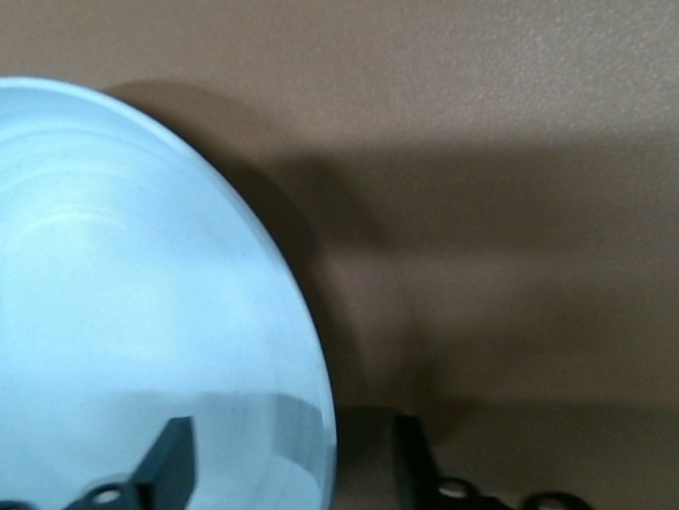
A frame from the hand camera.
[INFO] depth to the blue plate at pixel column 67, row 327: 19.3 cm
[INFO] the spot at pixel column 322, row 15 depth estimate: 14.3 cm
[INFO] depth to the spot at pixel column 457, row 93: 13.6 cm
[INFO] real distance the spot at pixel column 322, row 15 to the blue plate at pixel column 67, row 327: 14.4 cm
[INFO] Distance (the spot at pixel column 276, row 443, the spot at pixel column 457, row 93): 12.3 cm
[INFO] farther from camera (the spot at pixel column 390, row 78 vs the spot at pixel column 38, row 201): The spot at pixel column 38, row 201
[INFO] the spot at pixel column 116, row 237 distance to camera: 17.8 cm
